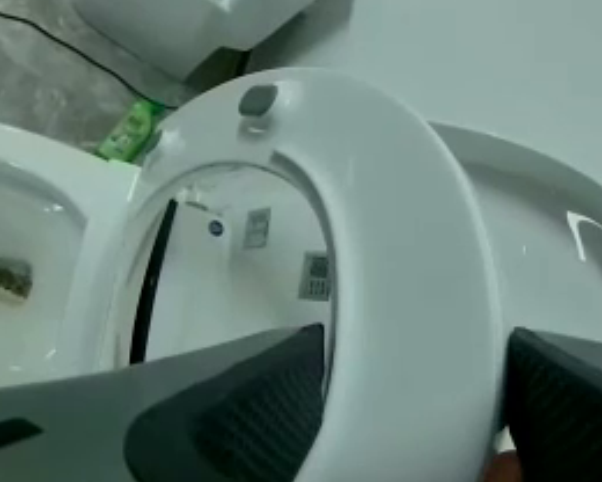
What's the camera depth reading for point (538, 126) (inches)? Number only.
Answer:
11.7
How far does the camera sit from point (457, 8) (inches)? Number only.
Answer:
17.1
Determine whether point (160, 8) is positioned at a distance of less than 60 in from the camera. (yes/no)
Answer:
Yes.
Determine whether point (149, 293) or point (586, 45) is closer to the camera.
Answer:
point (586, 45)
Quick one: depth of point (269, 276) (inches)? Number only.
Answer:
15.9
Tell me the distance from the viewpoint to point (582, 205). In inches, please. Number only.
Answer:
7.8
Find the real distance, not the image one, between point (149, 293) and point (538, 126). In inches, please. Number only.
Answer:
19.1
